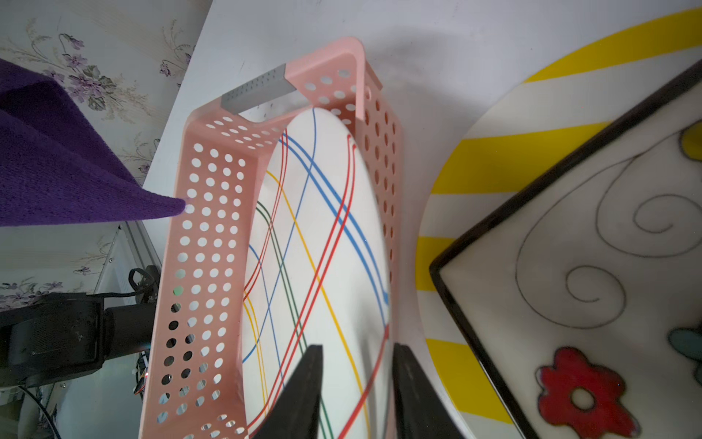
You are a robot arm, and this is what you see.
Input: depth of the yellow-striped plate seen at (474, 160)
(in cm)
Output: 16.9
Input: need distance the point at (637, 366) to the yellow-striped plate seen at (474, 160)
(in cm)
Output: 12.9
Input: What distance separates the flowered square dish seen at (569, 266) from the point at (558, 277) (cm)?
Output: 0.8
